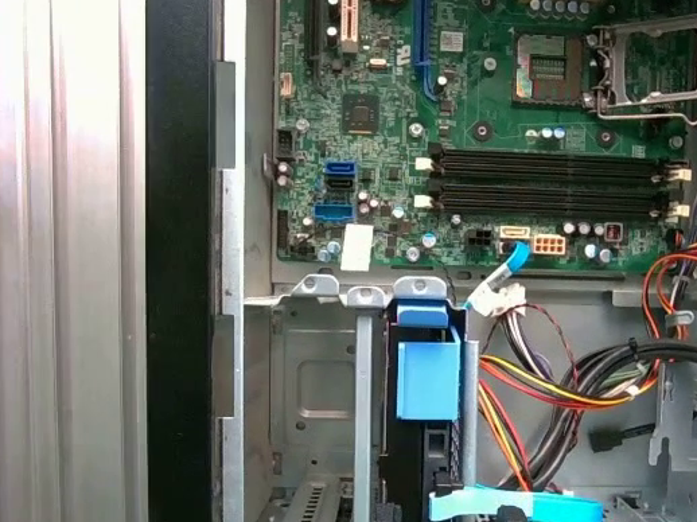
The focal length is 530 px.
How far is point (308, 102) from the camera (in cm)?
30.5
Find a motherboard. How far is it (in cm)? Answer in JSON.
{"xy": [442, 123], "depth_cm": 31.0}
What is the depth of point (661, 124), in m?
0.31
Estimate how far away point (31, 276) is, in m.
0.32
